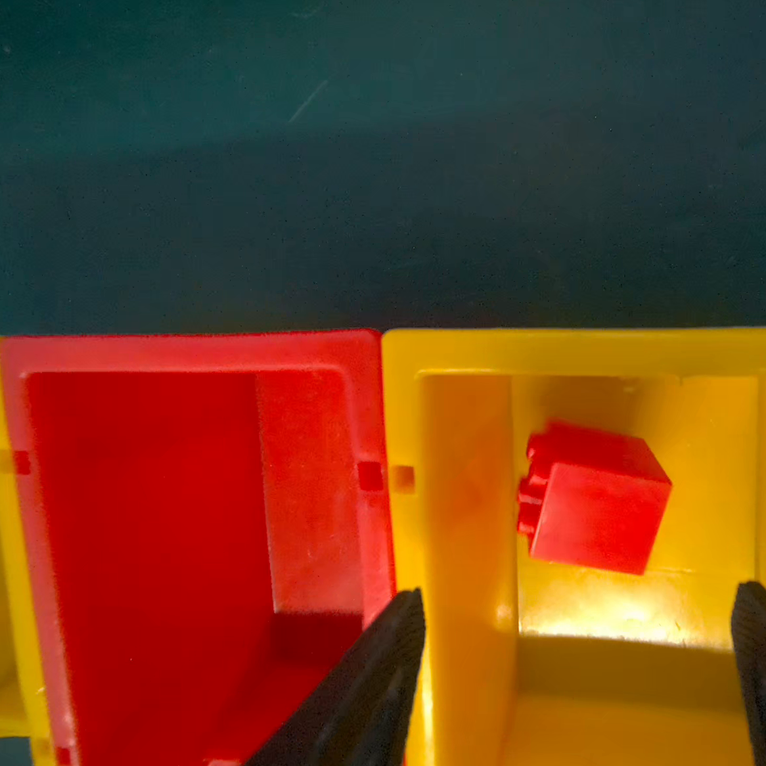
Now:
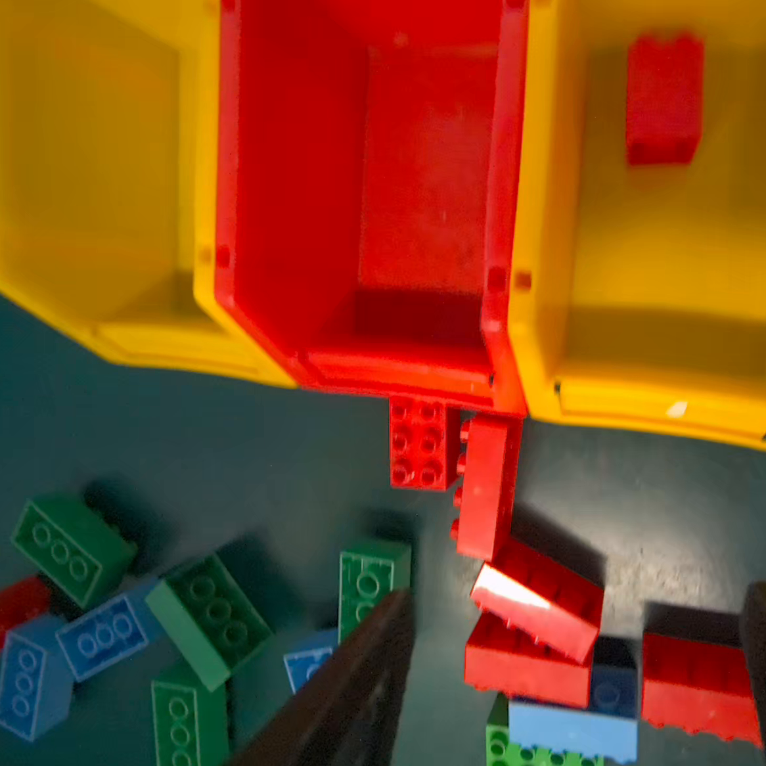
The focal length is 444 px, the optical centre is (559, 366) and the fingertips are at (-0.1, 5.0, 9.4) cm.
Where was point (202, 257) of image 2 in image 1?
[40, 750]
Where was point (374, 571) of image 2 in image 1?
out of view
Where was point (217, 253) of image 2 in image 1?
[56, 751]
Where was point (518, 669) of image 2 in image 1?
out of view
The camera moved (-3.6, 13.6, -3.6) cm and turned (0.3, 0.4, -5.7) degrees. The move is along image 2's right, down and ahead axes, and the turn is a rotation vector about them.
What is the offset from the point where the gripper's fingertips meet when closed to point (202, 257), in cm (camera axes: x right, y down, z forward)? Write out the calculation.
In image 1: (40, 750)
Lens distortion: small
Corrected for the turn = (40, 750) rotated by (-0.3, -0.4, 5.7) degrees = (-6, 703)
Shift in y = 703 - 257 = 446 px
Pixels from centre = 703 - 366 = 337 px
Depth = (focal length × move down - pixels from centre × move ahead) / shift = (444 × 13.6 - 337 × (-3.6)) / 446 = (6038.4 - (-1213.2)) / 446 = 7251.6 / 446 = 16.3 cm
Right of the camera ≈ -13.2 cm
Down from the camera ≈ -3.7 cm
From the fingertips = (right, down, depth) - fingertips = (-13.2, -3.7, 16.3) - (-0.1, 5.0, 9.4) = (-13.1, -8.7, 6.9) cm
Is that point where the fingertips would close? no
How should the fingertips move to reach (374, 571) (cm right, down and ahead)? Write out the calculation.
In image 1: out of view, so can't triangulate
Estimated depth ≈ 23.9 cm
Right of the camera ≈ -10.0 cm
Down from the camera ≈ 10.4 cm
From the fingertips = (right, down, depth) - fingertips = (-10.0, 10.4, 23.9) - (-0.1, 5.0, 9.4) = (-9.9, 5.4, 14.5) cm
Is that point where the fingertips would close? no
